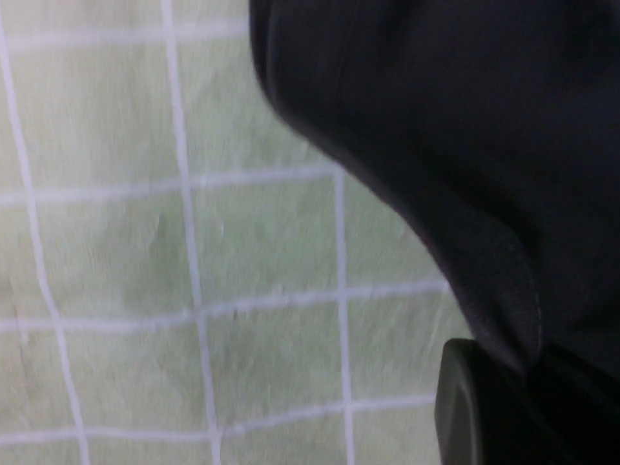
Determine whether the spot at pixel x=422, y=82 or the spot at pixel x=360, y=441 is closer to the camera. spot at pixel x=422, y=82
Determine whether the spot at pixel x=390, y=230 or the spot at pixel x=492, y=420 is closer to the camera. spot at pixel x=492, y=420
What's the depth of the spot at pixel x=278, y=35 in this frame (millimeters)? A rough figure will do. 168
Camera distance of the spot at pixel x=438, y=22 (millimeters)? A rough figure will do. 171
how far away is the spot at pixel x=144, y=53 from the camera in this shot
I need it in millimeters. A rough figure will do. 168
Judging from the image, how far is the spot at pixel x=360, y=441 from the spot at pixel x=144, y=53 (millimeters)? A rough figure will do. 150
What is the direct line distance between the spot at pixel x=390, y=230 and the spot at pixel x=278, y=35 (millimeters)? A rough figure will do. 70
